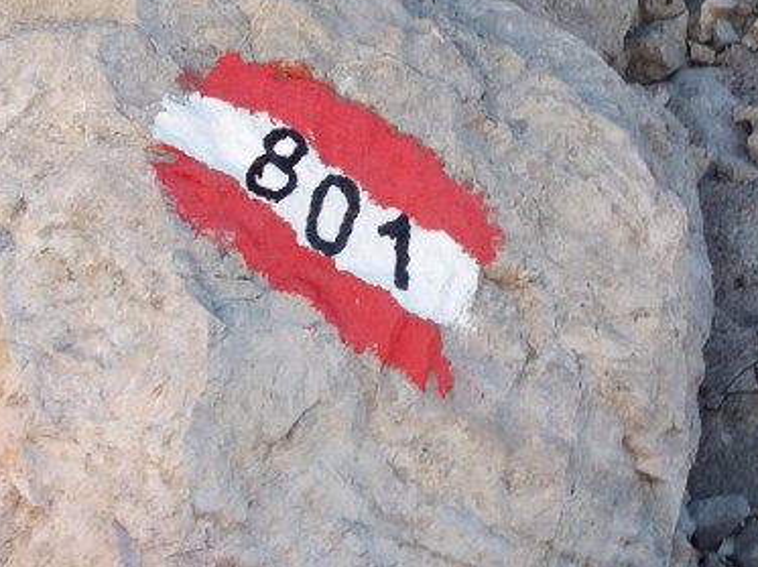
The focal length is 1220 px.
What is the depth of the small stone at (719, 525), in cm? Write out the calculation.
Endpoints: (689, 513), (750, 513)
Actual size ≈ 21.1 cm
Size in the image = 750 - 689 = 61 px
Distance = focal length × actual size / size in the image = 1220 × 21.1 / 61 = 422.0 cm
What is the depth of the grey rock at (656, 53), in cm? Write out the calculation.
Endpoints: (656, 20), (656, 83)
Actual size ≈ 29.3 cm
Size in the image = 83 - 20 = 63 px
Distance = focal length × actual size / size in the image = 1220 × 29.3 / 63 = 567.4 cm
